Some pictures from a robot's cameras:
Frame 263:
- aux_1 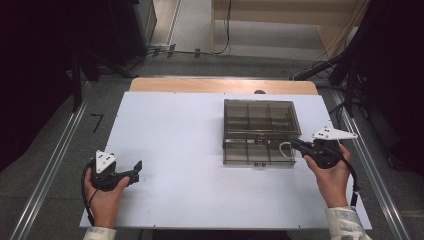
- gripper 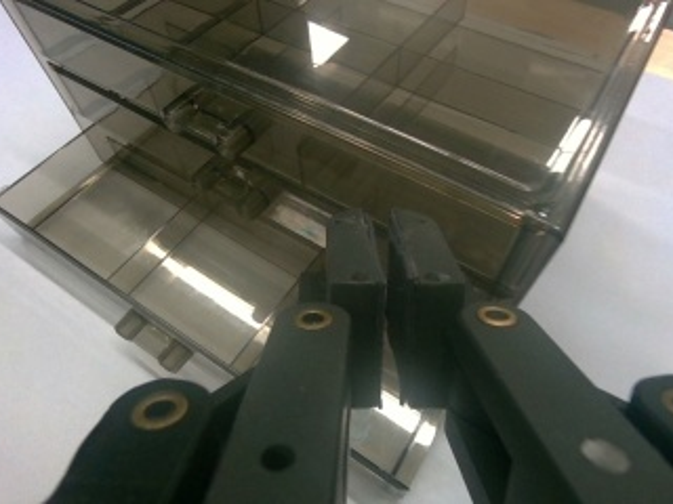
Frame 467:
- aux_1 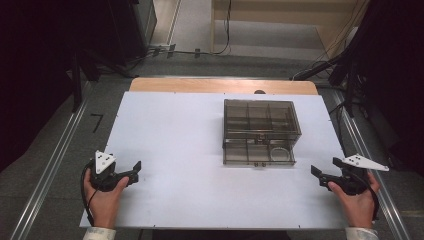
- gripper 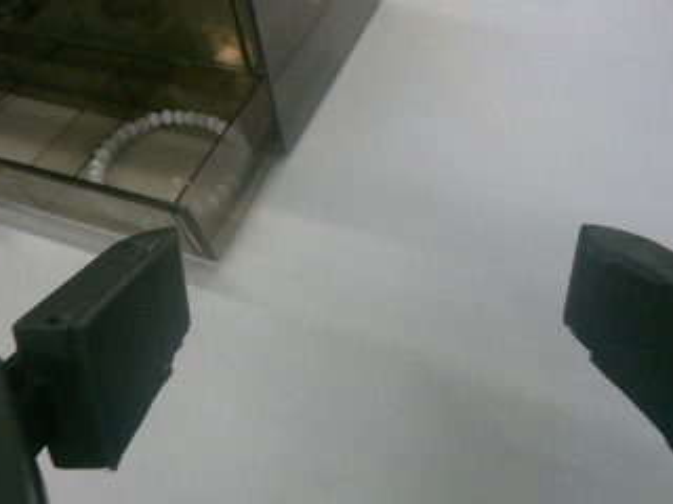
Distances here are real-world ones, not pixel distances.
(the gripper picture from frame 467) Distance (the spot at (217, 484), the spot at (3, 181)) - 13.3 centimeters
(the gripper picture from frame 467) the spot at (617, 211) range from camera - 16.5 centimeters
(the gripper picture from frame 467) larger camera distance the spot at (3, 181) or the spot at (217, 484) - The spot at (3, 181)
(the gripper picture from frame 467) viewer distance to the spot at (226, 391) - 13.8 centimeters
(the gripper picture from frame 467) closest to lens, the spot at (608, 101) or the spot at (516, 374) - The spot at (516, 374)
